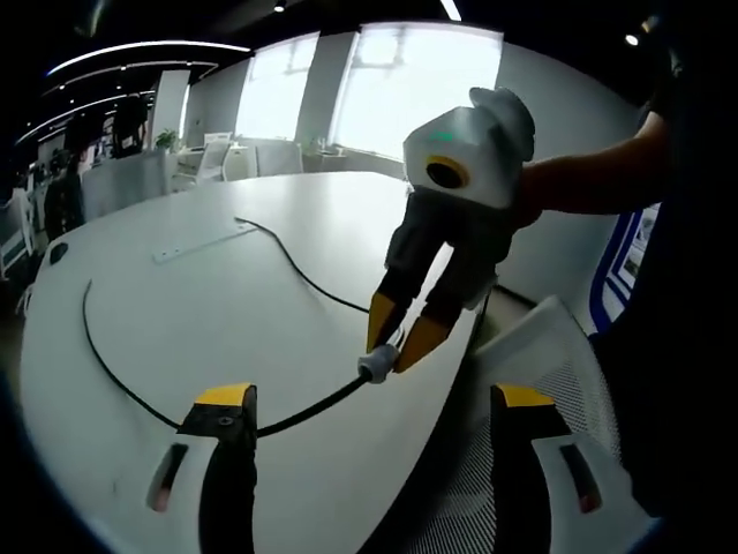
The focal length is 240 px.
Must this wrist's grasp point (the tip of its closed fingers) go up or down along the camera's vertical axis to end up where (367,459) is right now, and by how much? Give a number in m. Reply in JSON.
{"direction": "down", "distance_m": 0.130}

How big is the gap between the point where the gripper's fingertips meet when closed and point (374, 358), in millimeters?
45

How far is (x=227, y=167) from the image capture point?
2.709 meters

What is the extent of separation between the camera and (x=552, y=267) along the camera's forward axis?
1903mm

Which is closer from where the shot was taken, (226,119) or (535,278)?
(535,278)

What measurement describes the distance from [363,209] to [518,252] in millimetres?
1832

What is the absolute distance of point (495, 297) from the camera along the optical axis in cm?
223.4

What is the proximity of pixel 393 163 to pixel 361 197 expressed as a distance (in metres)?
1.590

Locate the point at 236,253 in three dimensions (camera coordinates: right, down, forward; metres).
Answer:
(-0.303, -0.057, 0.479)

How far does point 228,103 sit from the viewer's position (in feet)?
11.587

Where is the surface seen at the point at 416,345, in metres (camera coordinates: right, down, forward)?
(0.030, 0.046, 0.162)

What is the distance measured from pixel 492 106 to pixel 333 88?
342.0cm

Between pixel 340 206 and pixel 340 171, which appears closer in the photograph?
pixel 340 206

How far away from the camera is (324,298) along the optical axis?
1.384ft

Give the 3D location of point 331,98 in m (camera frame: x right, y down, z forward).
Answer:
(-0.554, -2.376, 2.539)

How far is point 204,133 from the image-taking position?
13.663 ft

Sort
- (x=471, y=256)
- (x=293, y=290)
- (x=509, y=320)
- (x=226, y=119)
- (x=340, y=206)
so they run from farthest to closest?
1. (x=226, y=119)
2. (x=509, y=320)
3. (x=340, y=206)
4. (x=293, y=290)
5. (x=471, y=256)

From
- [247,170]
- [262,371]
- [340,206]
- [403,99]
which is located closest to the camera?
[262,371]

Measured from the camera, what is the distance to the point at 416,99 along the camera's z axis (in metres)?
2.081

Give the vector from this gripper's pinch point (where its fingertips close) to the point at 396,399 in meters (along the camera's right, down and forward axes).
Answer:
(0.025, 0.093, 0.163)

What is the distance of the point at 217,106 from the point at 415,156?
642.4 cm

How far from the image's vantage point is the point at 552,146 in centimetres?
145.4

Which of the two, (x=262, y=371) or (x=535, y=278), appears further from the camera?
(x=535, y=278)

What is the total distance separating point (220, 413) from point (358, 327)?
31.3 cm

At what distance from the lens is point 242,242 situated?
0.522m

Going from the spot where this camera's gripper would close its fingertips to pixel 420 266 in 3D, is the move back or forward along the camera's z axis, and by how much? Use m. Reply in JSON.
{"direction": "forward", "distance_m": 0.065}

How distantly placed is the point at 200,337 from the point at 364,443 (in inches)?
10.28
